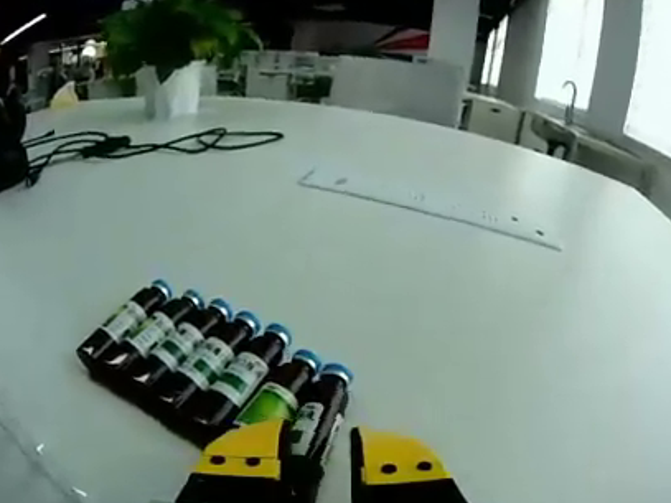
From the camera, how far is the white table @ (483,347), in centimeters?
Looks like 19.3 cm.
Depth-wise, which is further back, the end bottle @ (315,421) or the potted plant @ (173,42)?
Looks like the potted plant.
What is the range offset of point (368,51) behind the long flat strip @ (434,203), in centimeters?
475.1 cm, approximately.
Could you check if point (409,431) is closer to the camera than 6 cm? Return a boolean.
false
